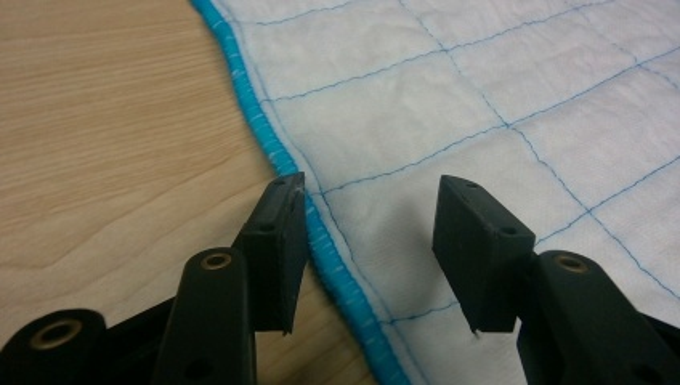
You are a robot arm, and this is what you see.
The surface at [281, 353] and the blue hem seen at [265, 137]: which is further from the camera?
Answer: The blue hem seen at [265, 137], it's more distant.
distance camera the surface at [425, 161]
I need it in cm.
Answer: About 12.9 cm from the camera.
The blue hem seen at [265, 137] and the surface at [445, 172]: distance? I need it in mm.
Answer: The distance is about 67 mm.
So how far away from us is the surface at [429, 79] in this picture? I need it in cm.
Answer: The camera is 15.2 cm from the surface at [429, 79].
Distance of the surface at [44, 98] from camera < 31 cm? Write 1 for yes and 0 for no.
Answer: 1
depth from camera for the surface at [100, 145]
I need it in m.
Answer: The surface at [100, 145] sits about 0.118 m away.
